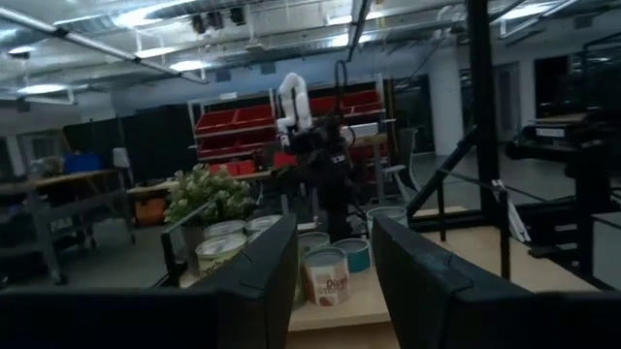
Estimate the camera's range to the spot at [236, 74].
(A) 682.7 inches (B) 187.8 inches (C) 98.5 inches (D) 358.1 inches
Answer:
(B)
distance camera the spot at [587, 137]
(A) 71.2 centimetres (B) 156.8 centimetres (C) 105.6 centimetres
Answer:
(A)
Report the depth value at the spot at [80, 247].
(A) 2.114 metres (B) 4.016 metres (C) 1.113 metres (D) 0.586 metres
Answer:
(B)
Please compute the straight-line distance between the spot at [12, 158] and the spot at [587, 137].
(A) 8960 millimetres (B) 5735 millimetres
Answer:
(B)
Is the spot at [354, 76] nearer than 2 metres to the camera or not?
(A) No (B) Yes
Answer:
(A)
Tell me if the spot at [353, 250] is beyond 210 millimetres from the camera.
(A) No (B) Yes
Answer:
(B)
